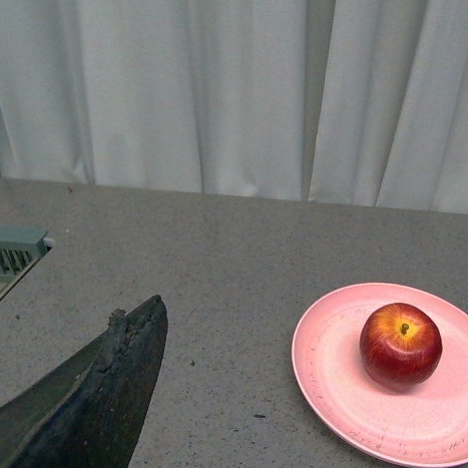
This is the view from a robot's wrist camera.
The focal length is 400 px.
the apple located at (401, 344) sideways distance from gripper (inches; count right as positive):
+3.6
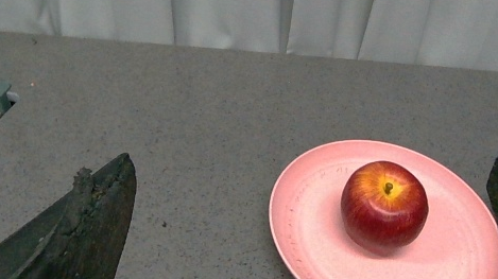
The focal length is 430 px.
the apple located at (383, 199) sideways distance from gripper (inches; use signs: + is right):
+3.6
